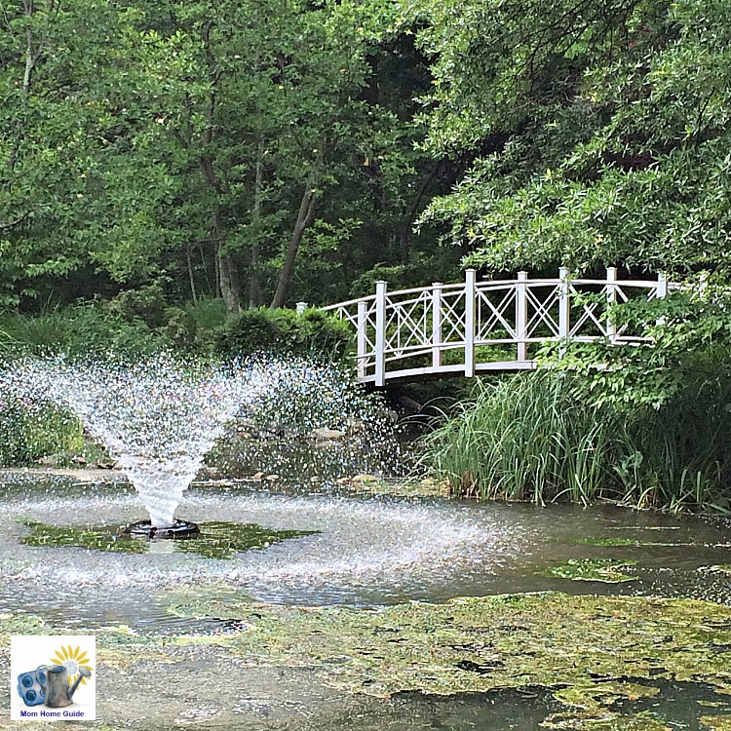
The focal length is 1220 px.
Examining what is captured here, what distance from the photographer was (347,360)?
1708cm

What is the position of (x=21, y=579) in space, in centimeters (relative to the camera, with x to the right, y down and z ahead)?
(-191, 119, 680)

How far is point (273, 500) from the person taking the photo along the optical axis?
10617 mm

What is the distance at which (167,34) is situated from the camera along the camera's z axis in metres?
22.5

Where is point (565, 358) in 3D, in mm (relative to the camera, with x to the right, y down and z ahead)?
(1650, -60, 10062)

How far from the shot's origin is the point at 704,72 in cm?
858

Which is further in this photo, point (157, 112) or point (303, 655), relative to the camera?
point (157, 112)

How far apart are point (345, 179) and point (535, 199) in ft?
43.5

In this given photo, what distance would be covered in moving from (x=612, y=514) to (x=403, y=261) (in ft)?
48.3

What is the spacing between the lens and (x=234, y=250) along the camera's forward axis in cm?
2256

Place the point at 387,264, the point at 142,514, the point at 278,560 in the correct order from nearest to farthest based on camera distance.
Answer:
1. the point at 278,560
2. the point at 142,514
3. the point at 387,264

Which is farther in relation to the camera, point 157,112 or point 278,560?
point 157,112

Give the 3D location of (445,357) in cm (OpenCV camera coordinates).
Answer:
(120, -12, 1819)

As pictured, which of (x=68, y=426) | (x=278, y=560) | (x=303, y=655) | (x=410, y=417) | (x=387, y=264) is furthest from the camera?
(x=387, y=264)

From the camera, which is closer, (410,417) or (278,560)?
(278,560)

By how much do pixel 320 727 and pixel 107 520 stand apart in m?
5.27

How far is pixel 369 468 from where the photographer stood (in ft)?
44.5

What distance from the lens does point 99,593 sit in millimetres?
6418

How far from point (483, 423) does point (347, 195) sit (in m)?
13.3

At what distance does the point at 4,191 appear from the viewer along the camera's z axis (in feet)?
53.9

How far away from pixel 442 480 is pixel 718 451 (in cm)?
257

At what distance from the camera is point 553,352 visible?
10852 millimetres

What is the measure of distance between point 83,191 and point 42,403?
4.74 meters
